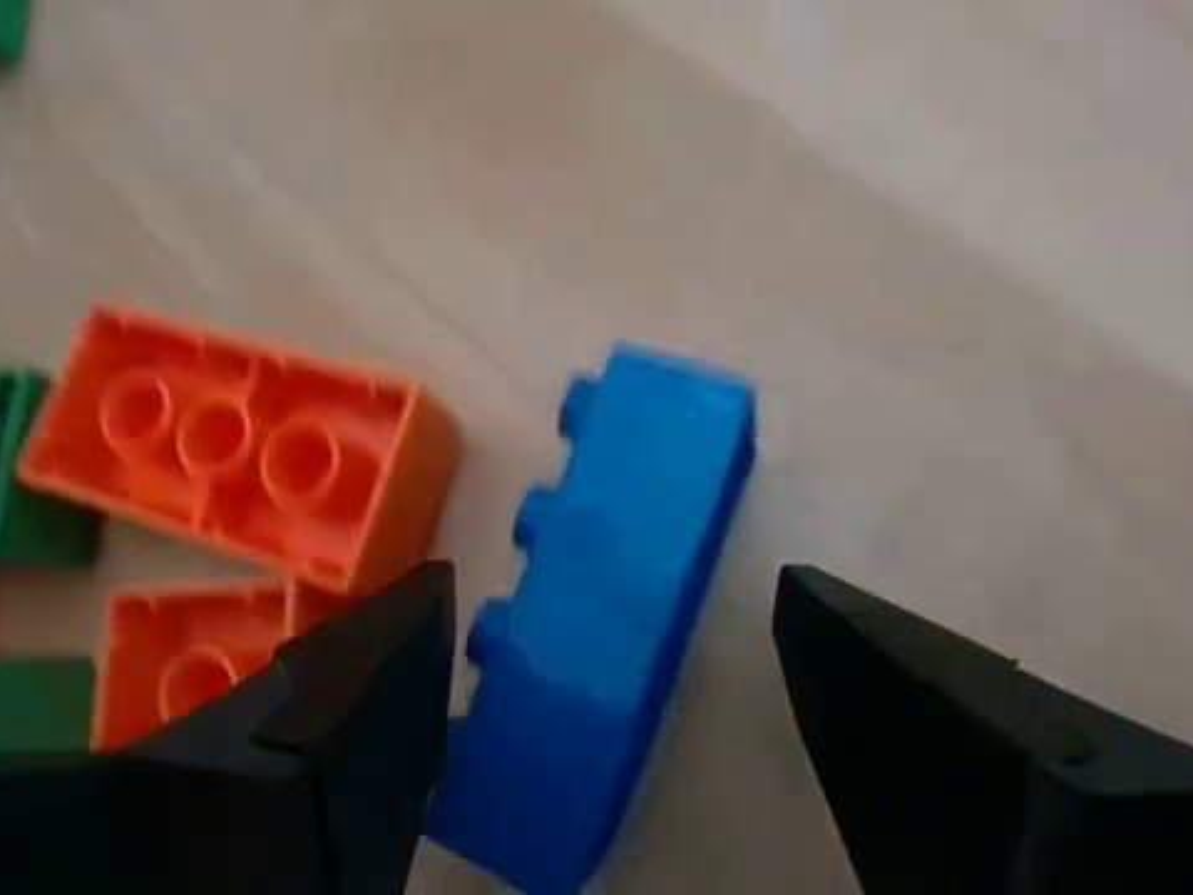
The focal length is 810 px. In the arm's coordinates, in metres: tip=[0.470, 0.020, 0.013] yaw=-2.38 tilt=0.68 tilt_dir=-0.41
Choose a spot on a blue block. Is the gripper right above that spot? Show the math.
Blue block: at (597, 597)
Spot straight below the gripper: (630, 586)
Gap right in the image ≈ -0.002 m
Gap up in the image ≈ -0.002 m
Image right, in the arm's axes = (cos(yaw), sin(yaw)) = (cos(-2.38), sin(-2.38)) = (-0.724, -0.690)
Image up, in the arm's axes = (-sin(yaw), cos(yaw)) = (0.690, -0.724)
Move = gap right * image right + gap up * image up = -0.002 * (-0.724, -0.690) + (-0.002) * (0.690, -0.724) = (0.000, 0.003) m
New position = tip + move = (0.470, 0.020) + (0.000, 0.003) = (0.470, 0.023) m
Distance to move = sqrt(0.000^2 + 0.003^2) = 0.003 m
Lined up (within 0.02 m)? 0.003 < 0.02, so yes
